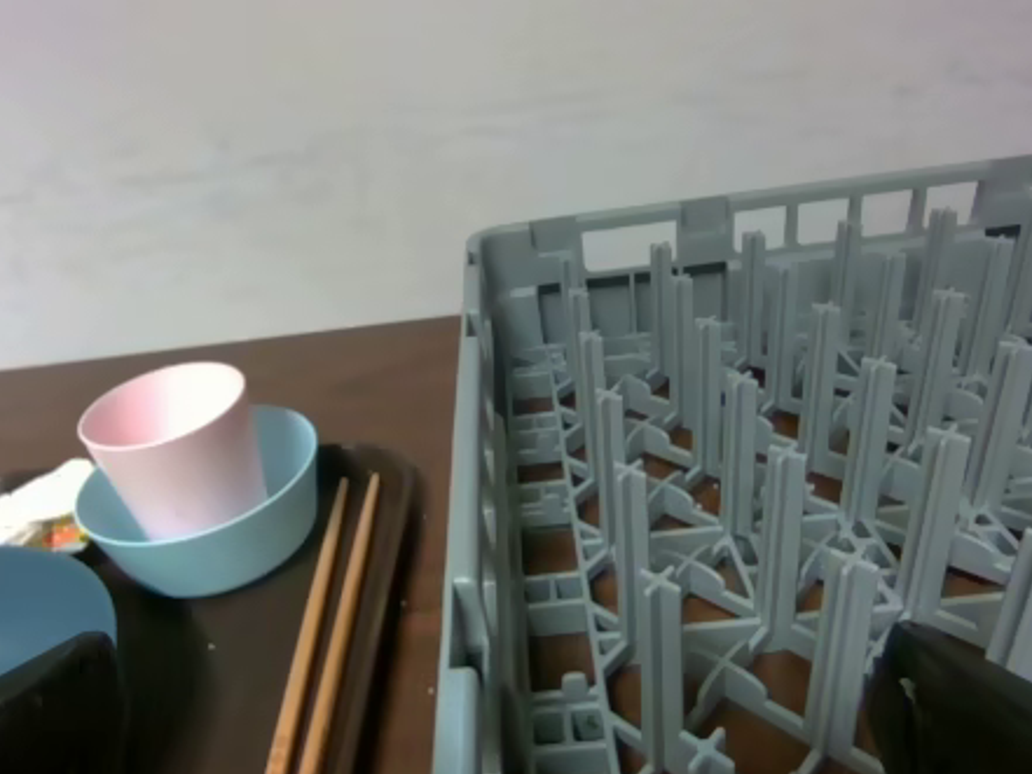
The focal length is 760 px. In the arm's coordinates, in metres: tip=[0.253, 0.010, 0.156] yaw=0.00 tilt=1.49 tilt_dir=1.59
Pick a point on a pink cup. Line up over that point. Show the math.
Pink cup: pixel (150, 459)
Where the gripper would land: below the picture
Offset right in the picture ~ -0.159 m
Offset up in the picture ~ 0.207 m
Picture right, in the arm's axes = (cos(yaw), sin(yaw)) = (cos(0.00), sin(0.00)) = (1.000, 0.000)
Picture up, in the arm's axes = (-sin(yaw), cos(yaw)) = (0.000, 1.000)
Move = offset right * picture right + offset up * picture up = -0.159 * (1.000, 0.000) + 0.207 * (0.000, 1.000) = (-0.159, 0.207) m
New position = tip + move = (0.253, 0.010) + (-0.159, 0.207) = (0.094, 0.217) m
Length of the move = sqrt((-0.159)**2 + 0.207**2) = 0.261 m
Lined up before moving (within 0.02 m)? 0.261 >= 0.02, so no
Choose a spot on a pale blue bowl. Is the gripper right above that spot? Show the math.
Pale blue bowl: pixel (218, 560)
Where the gripper would land: below the picture
Offset right in the picture ~ -0.145 m
Offset up in the picture ~ 0.202 m
Picture right, in the arm's axes = (cos(yaw), sin(yaw)) = (cos(0.00), sin(0.00)) = (1.000, 0.000)
Picture up, in the arm's axes = (-sin(yaw), cos(yaw)) = (0.000, 1.000)
Move = offset right * picture right + offset up * picture up = -0.145 * (1.000, 0.000) + 0.202 * (0.000, 1.000) = (-0.145, 0.202) m
New position = tip + move = (0.253, 0.010) + (-0.145, 0.202) = (0.108, 0.212) m
Length of the move = sqrt((-0.145)**2 + 0.202**2) = 0.249 m
Lined up (within 0.02 m)? 0.249 >= 0.02, so no
